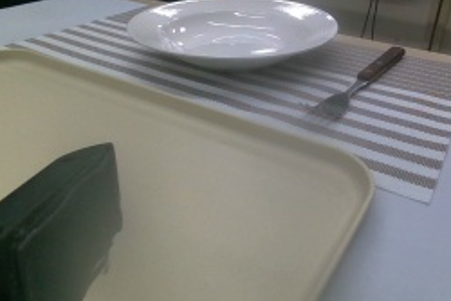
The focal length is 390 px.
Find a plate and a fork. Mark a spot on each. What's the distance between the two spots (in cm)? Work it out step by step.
Plate: pixel (233, 29), depth ~ 46.0 cm
Fork: pixel (359, 82), depth ~ 35.7 cm
Difference across the image ~ 14.4 cm
Depth difference = 46.0 - 35.7 = 10.3 cm
Total distance = sqrt(difference across the image**2 + depth difference**2) = sqrt(14.4**2 + 10.3**2) = 17.7 cm
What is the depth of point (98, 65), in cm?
38.3
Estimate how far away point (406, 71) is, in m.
0.39
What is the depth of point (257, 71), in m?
0.38
